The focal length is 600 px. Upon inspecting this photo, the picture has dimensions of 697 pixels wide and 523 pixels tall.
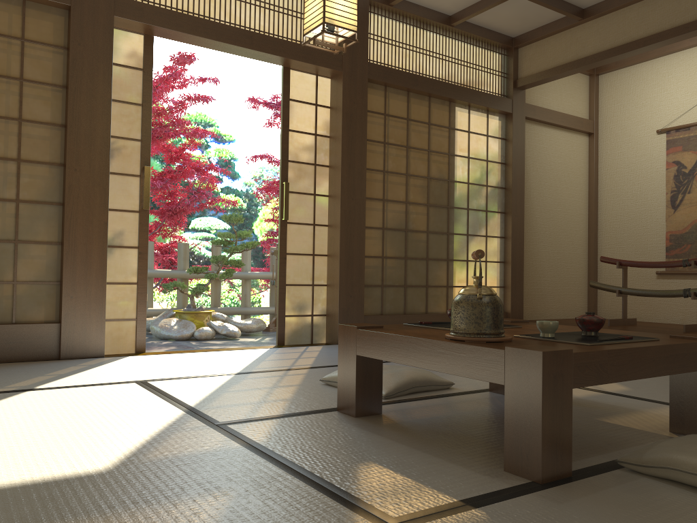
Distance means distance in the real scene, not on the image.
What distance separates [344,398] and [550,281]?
4649mm

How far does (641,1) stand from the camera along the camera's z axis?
505cm

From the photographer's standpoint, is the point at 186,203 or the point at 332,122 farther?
the point at 186,203

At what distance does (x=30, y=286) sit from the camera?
374cm

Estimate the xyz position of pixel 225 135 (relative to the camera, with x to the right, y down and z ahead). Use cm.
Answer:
(-225, -230, 1103)

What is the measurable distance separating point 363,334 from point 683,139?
17.2ft

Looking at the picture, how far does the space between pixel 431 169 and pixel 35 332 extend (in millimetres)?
3528

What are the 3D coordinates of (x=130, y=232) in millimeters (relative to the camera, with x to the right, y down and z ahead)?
(-1511, -200, 4180)

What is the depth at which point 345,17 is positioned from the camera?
3.21 meters

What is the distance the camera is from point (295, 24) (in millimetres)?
4805

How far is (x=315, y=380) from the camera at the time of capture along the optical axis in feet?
10.3

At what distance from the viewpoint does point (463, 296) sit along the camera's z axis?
6.43 feet

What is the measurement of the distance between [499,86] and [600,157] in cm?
162

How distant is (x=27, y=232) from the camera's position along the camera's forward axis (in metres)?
3.73

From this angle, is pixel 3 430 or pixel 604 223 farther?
pixel 604 223

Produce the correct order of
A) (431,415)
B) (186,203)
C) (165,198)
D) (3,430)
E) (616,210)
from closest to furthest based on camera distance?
(3,430) → (431,415) → (616,210) → (186,203) → (165,198)

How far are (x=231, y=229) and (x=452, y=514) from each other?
32.9 feet

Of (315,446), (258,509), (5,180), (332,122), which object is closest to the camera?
(258,509)

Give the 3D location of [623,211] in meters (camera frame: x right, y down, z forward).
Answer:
(3.00, -0.55, 6.59)

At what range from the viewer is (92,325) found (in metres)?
3.84

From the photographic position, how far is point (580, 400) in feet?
8.94

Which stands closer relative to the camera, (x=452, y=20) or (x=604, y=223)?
(x=452, y=20)

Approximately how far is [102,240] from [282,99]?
1.84 m
